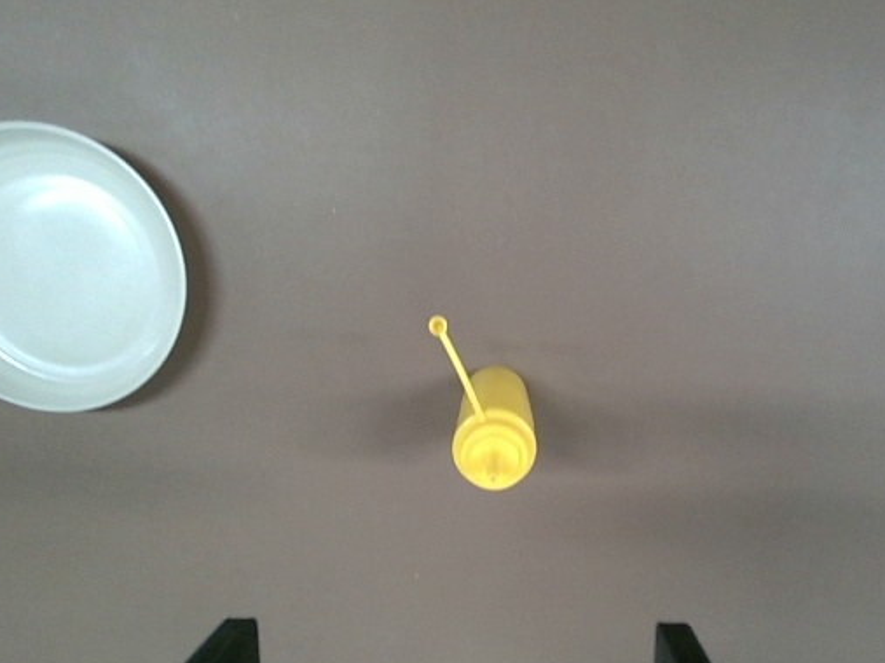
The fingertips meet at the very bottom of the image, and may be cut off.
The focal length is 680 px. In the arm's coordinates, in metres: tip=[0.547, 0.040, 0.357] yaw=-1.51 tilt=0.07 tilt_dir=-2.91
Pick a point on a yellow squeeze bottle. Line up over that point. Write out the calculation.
Yellow squeeze bottle: pixel (494, 433)
Where the gripper would land: (478, 428)
Offset right in the picture ≈ 0.009 m
Offset up in the picture ≈ -0.003 m
Picture right, in the arm's axes = (cos(yaw), sin(yaw)) = (cos(-1.51), sin(-1.51)) = (0.061, -0.998)
Picture up, in the arm's axes = (-sin(yaw), cos(yaw)) = (0.998, 0.061)
Move = offset right × picture right + offset up × picture up = 0.009 × (0.061, -0.998) + (-0.003) × (0.998, 0.061) = (-0.002, -0.009) m
Goal = tip + move = (0.547, 0.040) + (-0.002, -0.009) = (0.545, 0.031) m
Length of the move = √((-0.002)² + (-0.009)²) = 0.009 m
Lined up before the move (within 0.02 m)? 0.009 < 0.02, so yes
